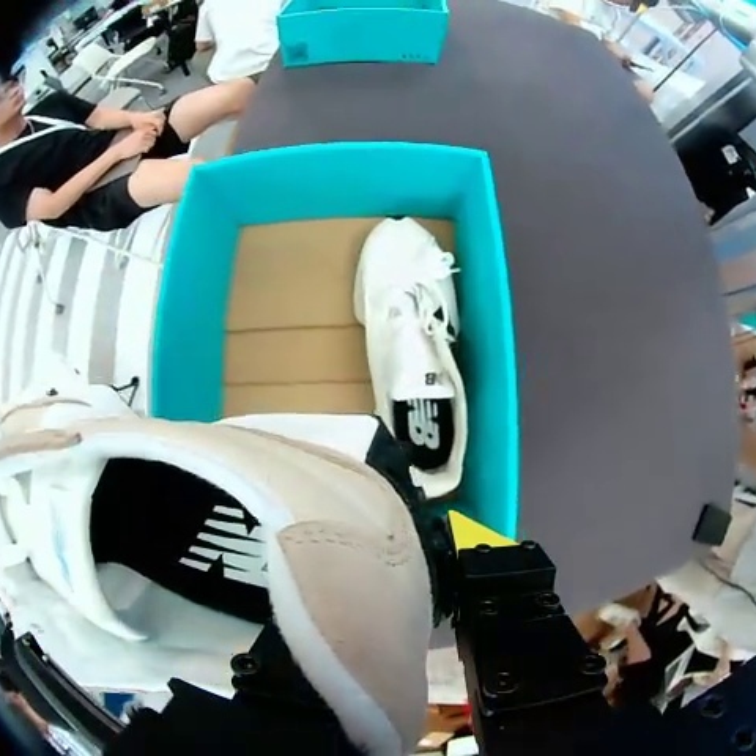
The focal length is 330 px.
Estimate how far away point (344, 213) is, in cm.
36.8
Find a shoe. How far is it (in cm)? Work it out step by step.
Location: (402, 298)
Opposite edges: (369, 362), (452, 354)
Size in pixels = √((452 − 369)² + (362 − 354)²) = 83 px
True size ≈ 7.2 cm
Distance from the camera = focal length × true size / size in pixels = 330 × 7.2 / 83 = 28.6 cm
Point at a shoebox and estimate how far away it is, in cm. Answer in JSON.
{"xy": [259, 334], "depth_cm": 35.4}
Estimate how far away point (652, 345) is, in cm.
43.9
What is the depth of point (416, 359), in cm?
28.1
